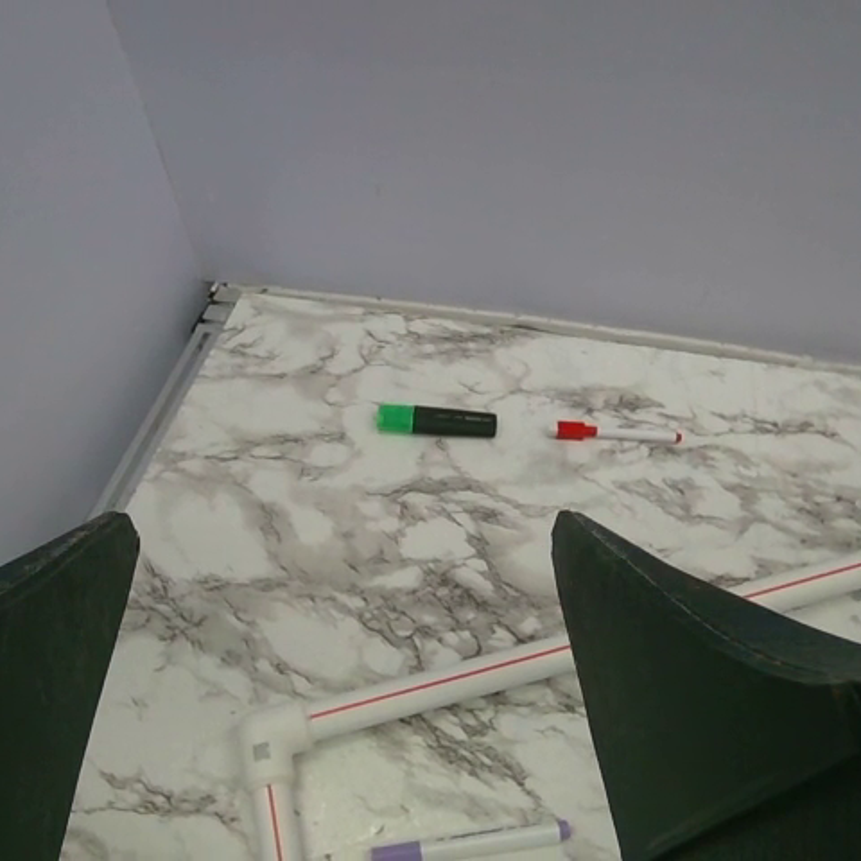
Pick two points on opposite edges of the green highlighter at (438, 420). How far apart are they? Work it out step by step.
Real span ≈ 10.4 cm
Opposite edges: (377, 417), (495, 424)
Apparent span = √((495 - 377)² + (424 - 417)²) = 118 px
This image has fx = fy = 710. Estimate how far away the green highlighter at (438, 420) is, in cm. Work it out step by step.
Distance from the camera = focal length × real span / apparent span = 710 × 10.4 / 118 = 62.6 cm
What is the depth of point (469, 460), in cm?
60.5
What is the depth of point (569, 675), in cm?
48.9
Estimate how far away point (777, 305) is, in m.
0.624
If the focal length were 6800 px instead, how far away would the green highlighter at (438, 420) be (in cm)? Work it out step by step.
Distance from the camera = focal length × real span / apparent span = 6800 × 10.4 / 118 = 599.3 cm
